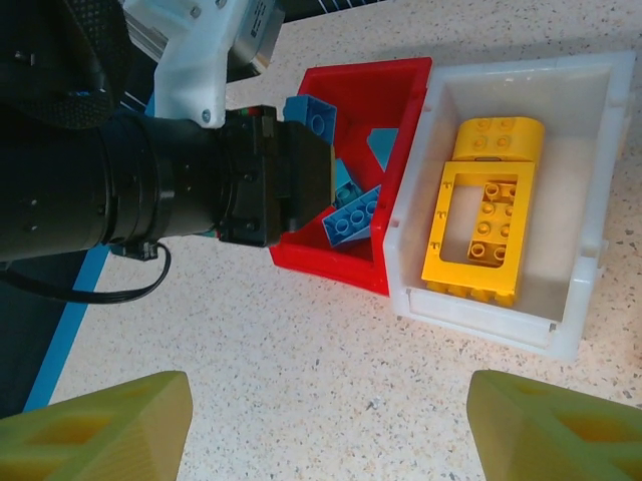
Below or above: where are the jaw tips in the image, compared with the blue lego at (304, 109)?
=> below
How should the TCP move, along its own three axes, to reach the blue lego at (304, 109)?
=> left 1.4 cm / up 3.9 cm / forward 19.1 cm
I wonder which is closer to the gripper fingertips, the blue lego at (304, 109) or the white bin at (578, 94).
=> the blue lego
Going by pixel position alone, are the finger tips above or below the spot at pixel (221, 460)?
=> above
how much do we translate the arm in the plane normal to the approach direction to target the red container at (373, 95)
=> right 4.3 cm / up 3.7 cm
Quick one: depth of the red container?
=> 34.8 cm
